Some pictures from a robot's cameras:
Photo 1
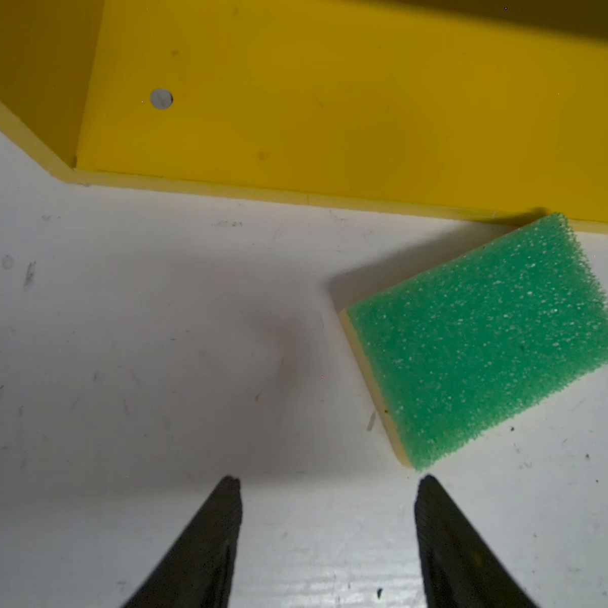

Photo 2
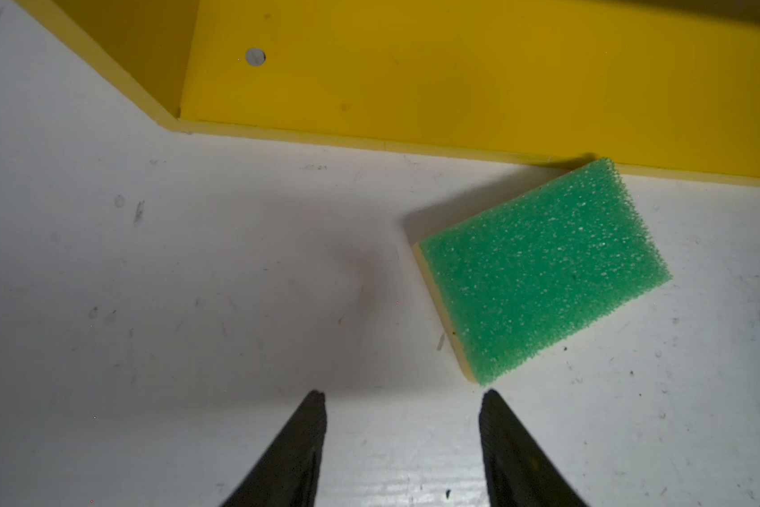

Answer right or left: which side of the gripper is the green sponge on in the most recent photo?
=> right
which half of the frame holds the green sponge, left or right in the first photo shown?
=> right
